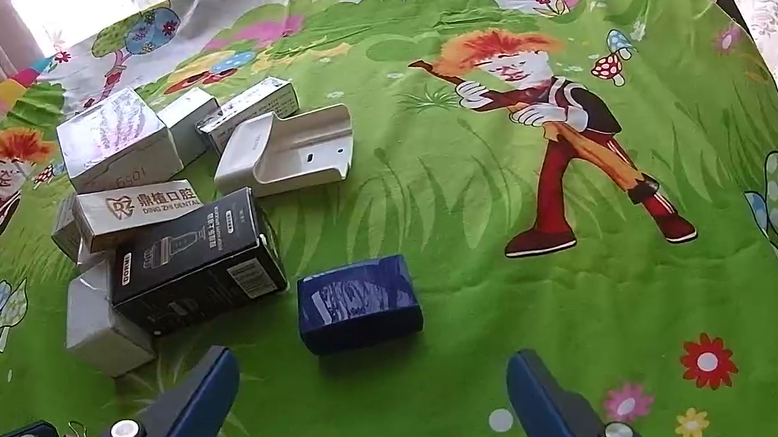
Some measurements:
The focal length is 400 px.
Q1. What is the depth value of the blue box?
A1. About 15.4 cm from the camera.

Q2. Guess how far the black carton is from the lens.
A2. Its depth is about 16.0 cm.

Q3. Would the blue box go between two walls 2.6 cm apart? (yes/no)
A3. No.

